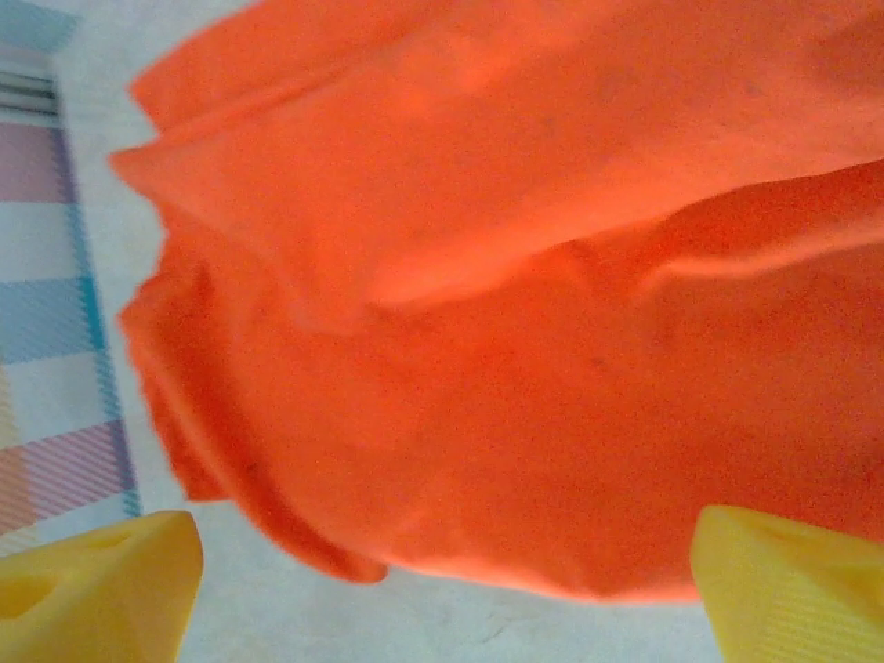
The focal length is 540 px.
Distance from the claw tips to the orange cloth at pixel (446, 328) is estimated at 167 mm.
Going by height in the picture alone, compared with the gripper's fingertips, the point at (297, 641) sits lower.
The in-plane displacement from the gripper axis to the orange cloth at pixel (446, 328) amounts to 3 mm to the right and 38 mm down.
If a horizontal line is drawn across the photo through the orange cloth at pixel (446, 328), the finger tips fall below it.
